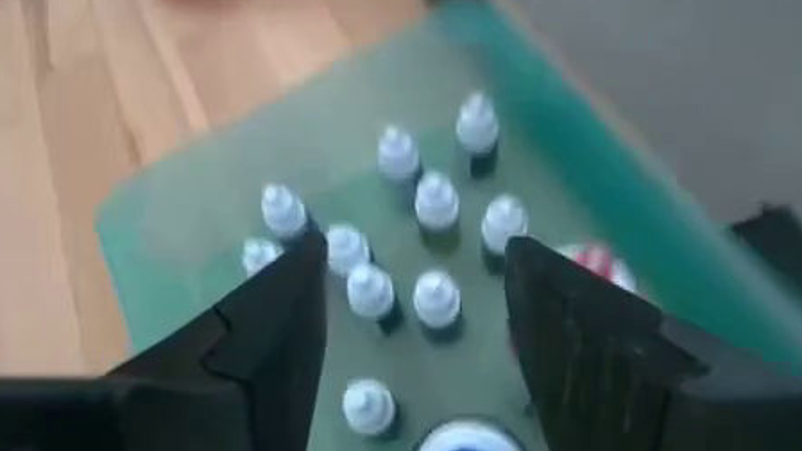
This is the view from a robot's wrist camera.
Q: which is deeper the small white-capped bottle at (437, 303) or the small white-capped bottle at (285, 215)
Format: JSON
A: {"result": "small white-capped bottle at (285, 215)"}
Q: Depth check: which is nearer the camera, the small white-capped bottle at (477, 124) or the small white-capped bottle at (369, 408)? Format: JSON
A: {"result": "small white-capped bottle at (369, 408)"}
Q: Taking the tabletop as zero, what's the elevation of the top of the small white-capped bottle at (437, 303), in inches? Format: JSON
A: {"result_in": 1.8}
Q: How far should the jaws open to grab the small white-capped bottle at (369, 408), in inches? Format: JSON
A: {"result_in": 0.8}
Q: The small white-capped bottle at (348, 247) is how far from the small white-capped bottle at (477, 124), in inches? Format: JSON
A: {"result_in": 3.0}
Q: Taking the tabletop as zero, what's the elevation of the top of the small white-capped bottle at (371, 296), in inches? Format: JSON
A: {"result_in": 1.7}
